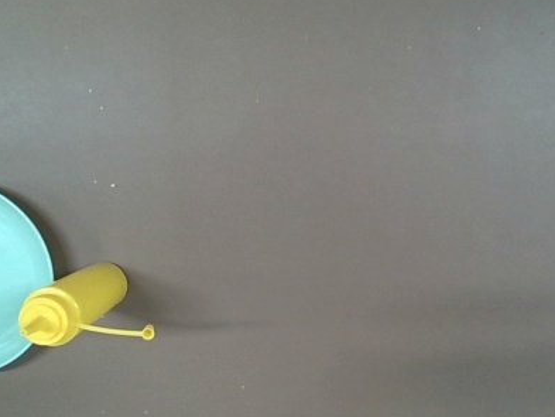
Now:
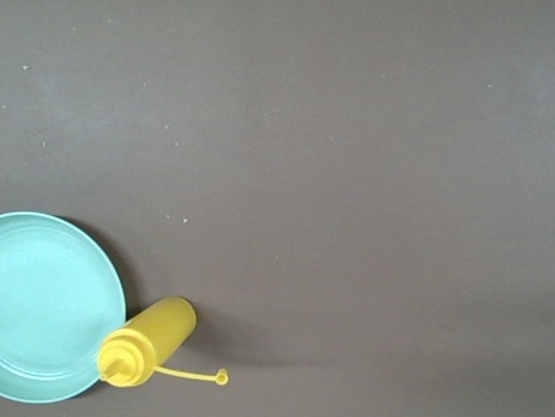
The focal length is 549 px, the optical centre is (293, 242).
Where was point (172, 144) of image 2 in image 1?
[97, 108]
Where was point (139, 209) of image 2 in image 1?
[64, 175]
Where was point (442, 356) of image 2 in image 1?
[371, 313]
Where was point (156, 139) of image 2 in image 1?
[80, 102]
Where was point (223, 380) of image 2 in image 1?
[150, 335]
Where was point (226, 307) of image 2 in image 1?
[157, 271]
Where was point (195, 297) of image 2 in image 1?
[126, 263]
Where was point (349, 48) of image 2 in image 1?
[272, 11]
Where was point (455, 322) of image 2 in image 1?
[382, 279]
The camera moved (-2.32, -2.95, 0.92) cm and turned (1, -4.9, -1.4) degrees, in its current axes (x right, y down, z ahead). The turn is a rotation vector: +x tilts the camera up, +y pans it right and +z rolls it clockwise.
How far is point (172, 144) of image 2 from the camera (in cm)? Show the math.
Match in image 1: (97, 108)
Lens distortion: small
Without the rotation = (97, 108) rotated by (-1, 4.9, 1.4) degrees = (152, 117)
Parallax in y = 117 - 144 = -27 px
Pixels from centre = 117 - 242 = -125 px
Depth = (focal length * move down - pixels from centre * move ahead) / parallax = (549 * (-2.95) - (-125) * 0.92) / (-27) = (-1619.55 - (-115)) / (-27) = -1504.55 / (-27) = 55.7 cm
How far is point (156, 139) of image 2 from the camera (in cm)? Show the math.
Match in image 1: (80, 102)
Lens distortion: small
Without the rotation = (80, 102) rotated by (-1, 4.9, 1.4) degrees = (136, 112)
Parallax in y = 112 - 139 = -27 px
Pixels from centre = 112 - 242 = -130 px
Depth = (focal length * move down - pixels from centre * move ahead) / parallax = (549 * (-2.95) - (-130) * 0.92) / (-27) = (-1619.55 - (-119.6)) / (-27) = -1499.95 / (-27) = 55.6 cm
